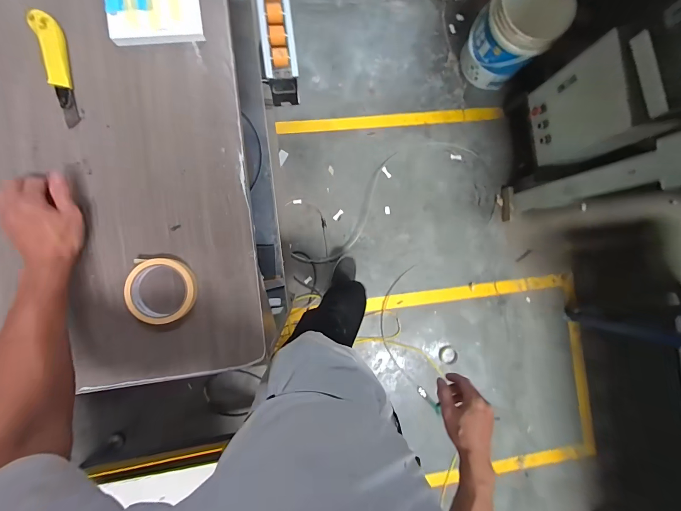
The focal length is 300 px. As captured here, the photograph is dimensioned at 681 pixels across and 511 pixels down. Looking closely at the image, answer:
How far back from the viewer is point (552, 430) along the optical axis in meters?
1.473

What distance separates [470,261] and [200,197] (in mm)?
1313

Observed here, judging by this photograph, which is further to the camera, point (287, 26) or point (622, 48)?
point (622, 48)

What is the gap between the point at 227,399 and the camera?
4.481ft

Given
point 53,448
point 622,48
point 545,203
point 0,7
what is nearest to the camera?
point 53,448

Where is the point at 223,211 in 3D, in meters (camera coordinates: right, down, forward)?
(-0.188, -0.071, 0.490)

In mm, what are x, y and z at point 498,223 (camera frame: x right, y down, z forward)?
(777, -157, 1494)

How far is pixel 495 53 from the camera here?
1.277 metres

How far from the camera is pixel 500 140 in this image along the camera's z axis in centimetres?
144.9

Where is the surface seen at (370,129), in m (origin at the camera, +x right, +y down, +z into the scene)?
(0.138, -0.578, 1.398)

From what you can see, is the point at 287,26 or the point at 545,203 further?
the point at 545,203

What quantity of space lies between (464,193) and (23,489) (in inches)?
59.19

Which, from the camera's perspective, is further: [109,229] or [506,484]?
[506,484]

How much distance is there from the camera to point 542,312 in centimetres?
148.4

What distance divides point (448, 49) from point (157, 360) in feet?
5.739

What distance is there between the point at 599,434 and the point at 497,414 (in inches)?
25.53

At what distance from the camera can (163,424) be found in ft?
4.308

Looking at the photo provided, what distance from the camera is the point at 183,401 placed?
1345mm

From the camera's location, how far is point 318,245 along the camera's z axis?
142.1cm

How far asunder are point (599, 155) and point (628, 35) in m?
0.356

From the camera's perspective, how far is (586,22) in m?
1.215

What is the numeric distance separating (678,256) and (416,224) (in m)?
1.352

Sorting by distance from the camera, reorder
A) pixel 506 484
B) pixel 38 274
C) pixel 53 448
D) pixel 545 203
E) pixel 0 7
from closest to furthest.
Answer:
pixel 53 448 → pixel 38 274 → pixel 0 7 → pixel 545 203 → pixel 506 484
